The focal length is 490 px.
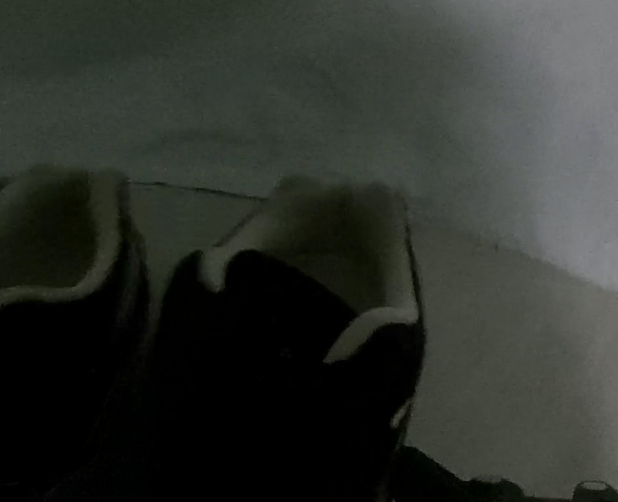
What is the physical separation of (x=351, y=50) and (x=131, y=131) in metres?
0.141

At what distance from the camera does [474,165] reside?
282 mm

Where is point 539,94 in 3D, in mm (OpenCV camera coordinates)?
(131, -93, 250)

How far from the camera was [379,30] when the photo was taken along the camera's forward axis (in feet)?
0.815

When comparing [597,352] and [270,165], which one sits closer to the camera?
[597,352]

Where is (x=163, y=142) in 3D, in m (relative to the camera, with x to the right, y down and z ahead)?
(-0.088, -0.069, 0.292)

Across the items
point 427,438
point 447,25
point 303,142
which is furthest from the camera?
point 303,142

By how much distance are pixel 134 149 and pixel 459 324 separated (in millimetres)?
218

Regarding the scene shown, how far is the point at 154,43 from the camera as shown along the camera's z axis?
25.6 cm

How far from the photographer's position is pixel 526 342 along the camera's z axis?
24.3 cm

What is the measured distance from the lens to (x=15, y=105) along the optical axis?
0.901 feet

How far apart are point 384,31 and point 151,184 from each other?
0.167 meters

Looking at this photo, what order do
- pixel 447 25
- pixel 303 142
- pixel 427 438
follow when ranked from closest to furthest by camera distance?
pixel 427 438
pixel 447 25
pixel 303 142

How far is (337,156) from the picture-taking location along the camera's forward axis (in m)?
0.295

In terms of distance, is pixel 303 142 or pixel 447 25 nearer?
pixel 447 25

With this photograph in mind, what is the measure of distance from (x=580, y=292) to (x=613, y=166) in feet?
0.269

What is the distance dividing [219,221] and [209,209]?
1.1 cm

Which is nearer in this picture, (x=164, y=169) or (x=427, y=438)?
(x=427, y=438)

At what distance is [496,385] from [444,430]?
0.132ft

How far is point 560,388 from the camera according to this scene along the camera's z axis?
0.224 m

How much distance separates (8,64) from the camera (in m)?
0.255

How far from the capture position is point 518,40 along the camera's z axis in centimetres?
23.5

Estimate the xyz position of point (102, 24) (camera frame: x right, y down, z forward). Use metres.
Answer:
(-0.113, -0.135, 0.245)
